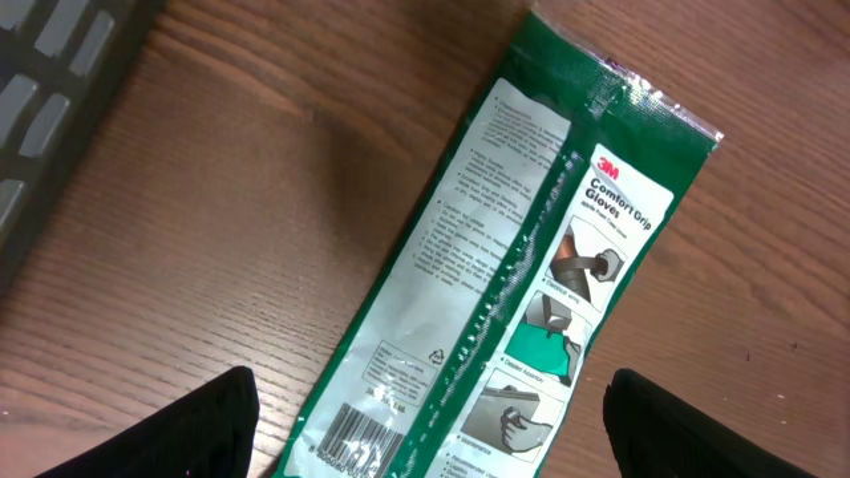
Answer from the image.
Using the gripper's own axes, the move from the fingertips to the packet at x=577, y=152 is 8.5 cm to the right, 1.0 cm up and 17.1 cm forward.
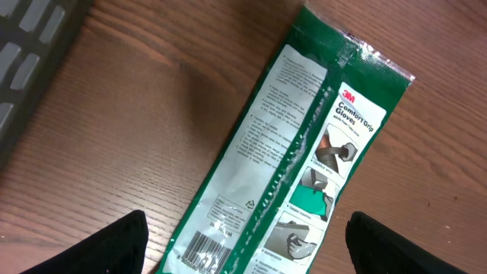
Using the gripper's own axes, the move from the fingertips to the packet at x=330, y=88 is 8.4 cm to the right, 0.8 cm up and 16.9 cm forward.
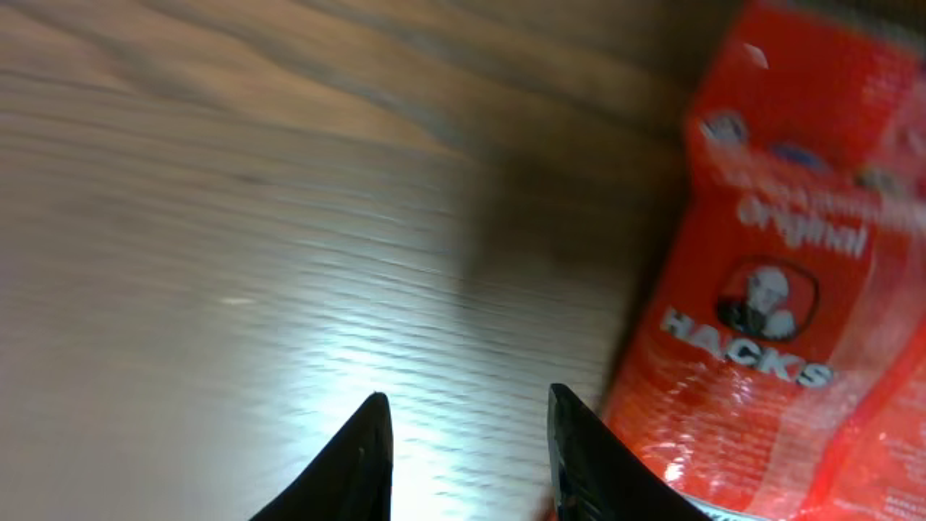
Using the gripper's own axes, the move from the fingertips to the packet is 6.5 cm to the right, 0.1 cm up and 0.5 cm forward.
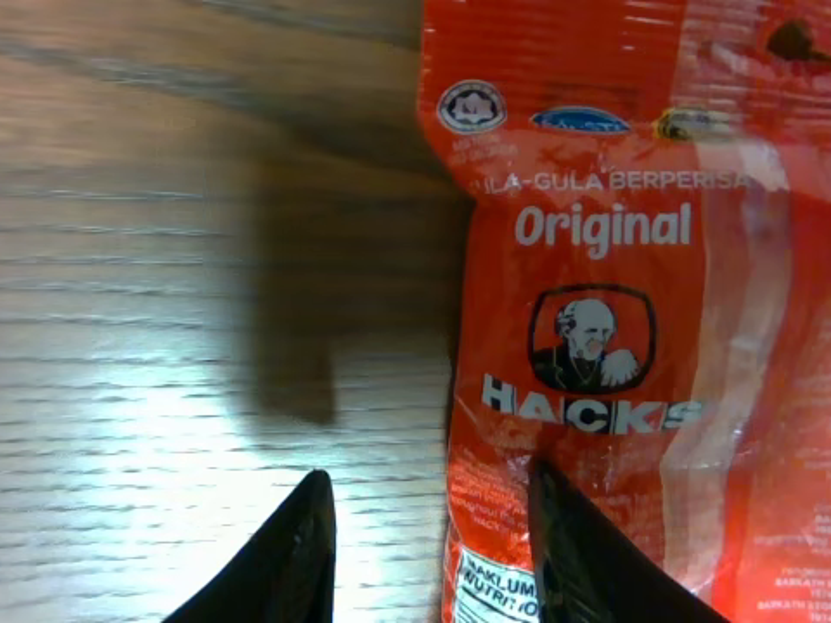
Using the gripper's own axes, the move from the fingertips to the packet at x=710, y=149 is 5.2 cm to the right, 5.6 cm up and 3.1 cm forward.
